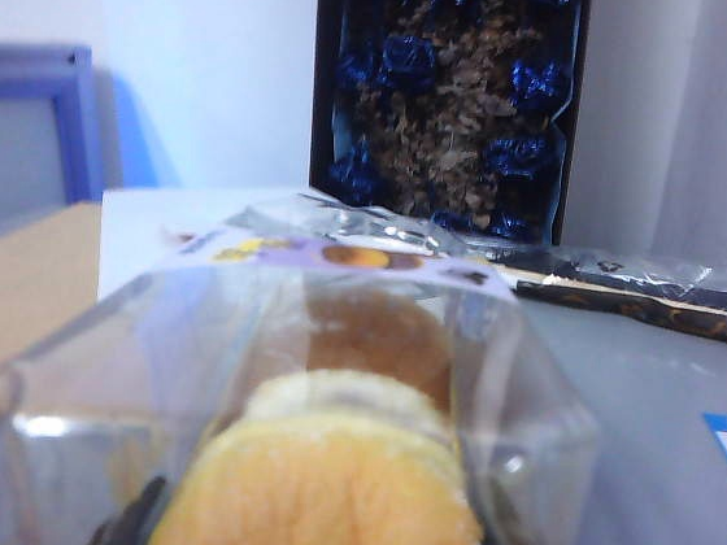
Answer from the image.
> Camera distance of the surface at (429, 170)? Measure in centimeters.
Roughly 49.5 cm.
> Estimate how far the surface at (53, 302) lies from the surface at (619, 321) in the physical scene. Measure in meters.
Roughly 0.231 m.
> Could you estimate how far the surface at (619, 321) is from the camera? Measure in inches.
Roughly 9.8 in.
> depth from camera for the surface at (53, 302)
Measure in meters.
Roughly 0.237 m.
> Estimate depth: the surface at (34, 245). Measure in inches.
Roughly 11.8 in.
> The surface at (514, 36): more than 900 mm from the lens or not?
No.
